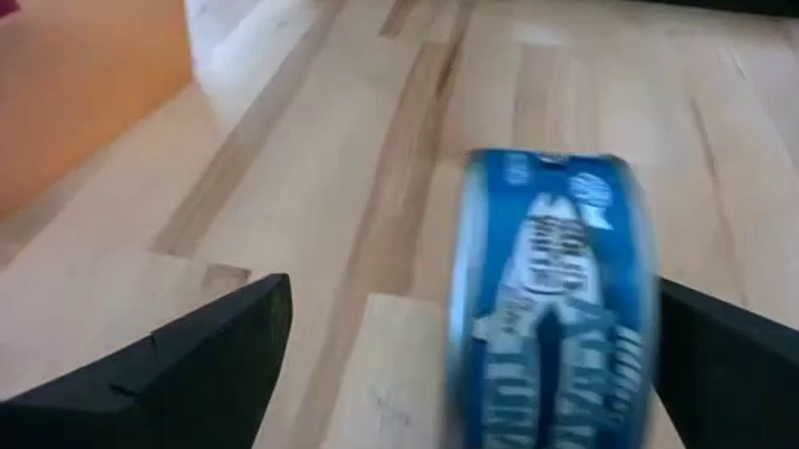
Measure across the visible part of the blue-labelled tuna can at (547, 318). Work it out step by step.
Physical size ≈ 3.4 cm
Edge pixels: (450, 311), (656, 326)
Apparent size = sqrt((656 - 450)^2 + (326 - 311)^2) = 207 px
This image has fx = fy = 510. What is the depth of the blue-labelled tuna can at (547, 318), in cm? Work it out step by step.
Depth = focal length * physical size / apparent size = 510 * 3.4 / 207 = 8.4 cm
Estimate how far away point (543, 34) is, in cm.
31.5
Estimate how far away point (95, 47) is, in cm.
20.3
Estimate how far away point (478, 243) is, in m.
0.089
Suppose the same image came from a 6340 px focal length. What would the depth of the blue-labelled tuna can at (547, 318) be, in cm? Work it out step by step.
Depth = focal length * physical size / apparent size = 6340 * 3.4 / 207 = 104.1 cm
